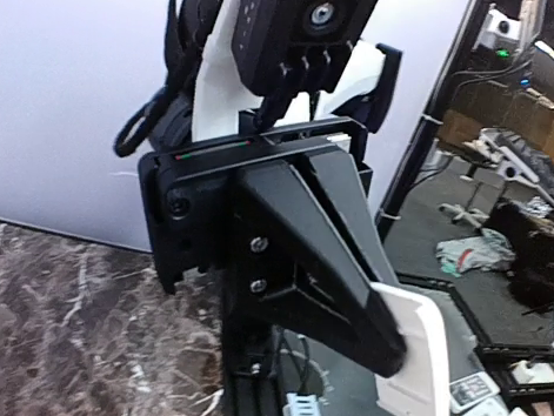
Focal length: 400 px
> Where along the depth axis is the surface at x=53, y=246, counting from the camera?
61.0 centimetres from the camera.
> i need the depth for the surface at x=513, y=373
Estimated at 65.2 centimetres.
> For the surface at x=7, y=180 and the surface at x=427, y=374, which is farther from the camera?
The surface at x=7, y=180 is further.
> Estimate how far from the lens the surface at x=68, y=159 is.
About 66.8 centimetres from the camera.
> The surface at x=508, y=216 and the surface at x=68, y=104: which one is nearer to the camera?
The surface at x=68, y=104 is nearer the lens.
> How far are the surface at x=53, y=246 and the surface at x=427, y=374 from each other?
About 65.9 centimetres.
